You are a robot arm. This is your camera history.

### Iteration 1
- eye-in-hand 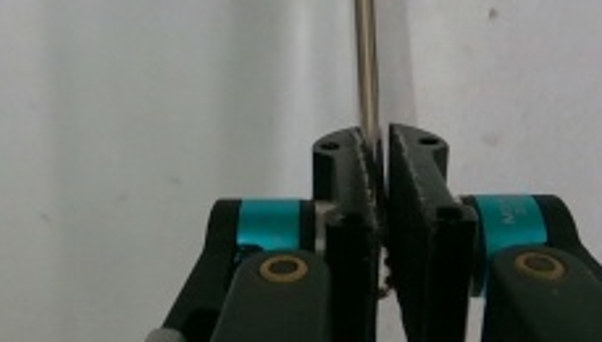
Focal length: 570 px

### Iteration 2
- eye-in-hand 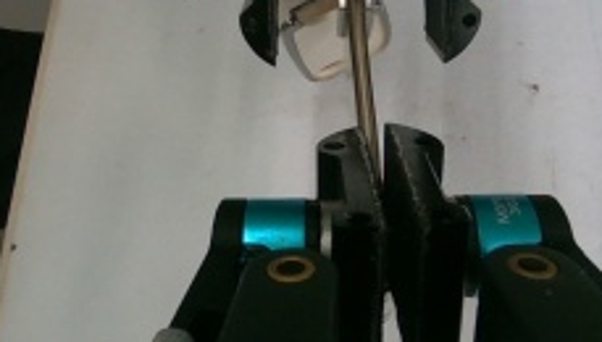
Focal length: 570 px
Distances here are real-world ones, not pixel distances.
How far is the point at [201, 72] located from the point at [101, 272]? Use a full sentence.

The Euclidean distance from the point at [201, 72] to the point at [101, 272] measures 110 mm.

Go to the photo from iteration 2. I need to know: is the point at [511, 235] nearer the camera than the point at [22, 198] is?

yes

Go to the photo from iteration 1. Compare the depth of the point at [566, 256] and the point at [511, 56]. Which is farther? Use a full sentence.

Between the point at [511, 56] and the point at [566, 256], the one that lies farther from the camera is the point at [511, 56].

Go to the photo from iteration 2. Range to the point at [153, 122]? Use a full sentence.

The camera is separated from the point at [153, 122] by 288 mm.

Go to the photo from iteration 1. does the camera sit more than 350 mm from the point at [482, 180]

no

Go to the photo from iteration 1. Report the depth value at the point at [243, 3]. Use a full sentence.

Measured from the camera, the point at [243, 3] is 147 mm away.

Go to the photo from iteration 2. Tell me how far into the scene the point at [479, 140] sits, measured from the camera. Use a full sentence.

Relative to the camera, the point at [479, 140] sits at a depth of 293 mm.

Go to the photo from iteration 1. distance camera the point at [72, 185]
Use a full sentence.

In camera coordinates, the point at [72, 185] has a depth of 148 mm.

